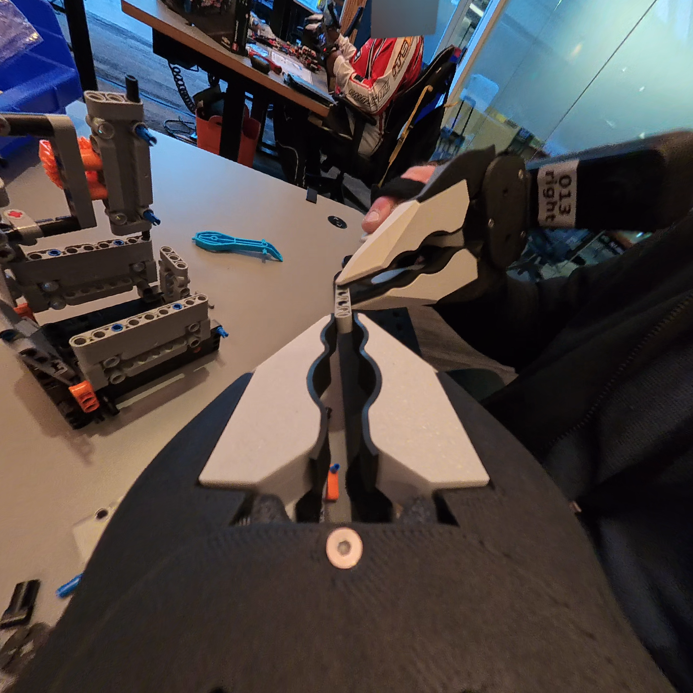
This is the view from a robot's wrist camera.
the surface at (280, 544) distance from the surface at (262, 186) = 51.6 cm
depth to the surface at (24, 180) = 27.9 cm
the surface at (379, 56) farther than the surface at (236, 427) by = 130.9 cm
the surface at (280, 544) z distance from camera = 5.0 cm
